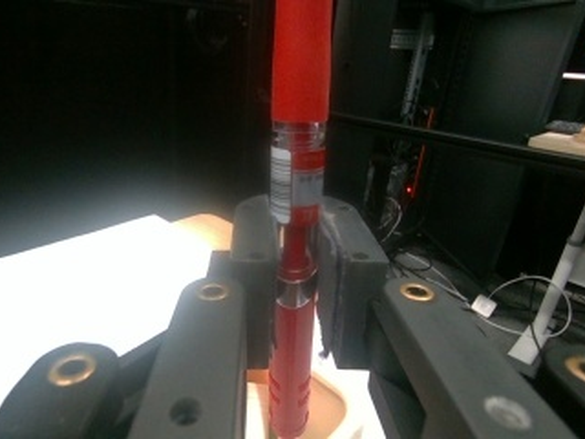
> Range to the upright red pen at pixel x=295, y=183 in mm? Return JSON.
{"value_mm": 90}
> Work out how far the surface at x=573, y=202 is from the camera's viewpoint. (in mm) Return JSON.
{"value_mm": 1328}
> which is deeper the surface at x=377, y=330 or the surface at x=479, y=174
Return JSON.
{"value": "surface at x=479, y=174"}
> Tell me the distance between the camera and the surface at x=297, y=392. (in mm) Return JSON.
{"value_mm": 108}
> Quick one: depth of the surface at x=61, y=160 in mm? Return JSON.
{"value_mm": 923}
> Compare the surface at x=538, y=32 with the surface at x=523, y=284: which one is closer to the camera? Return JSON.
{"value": "surface at x=538, y=32"}
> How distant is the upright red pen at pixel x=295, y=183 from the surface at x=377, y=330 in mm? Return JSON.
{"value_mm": 36}
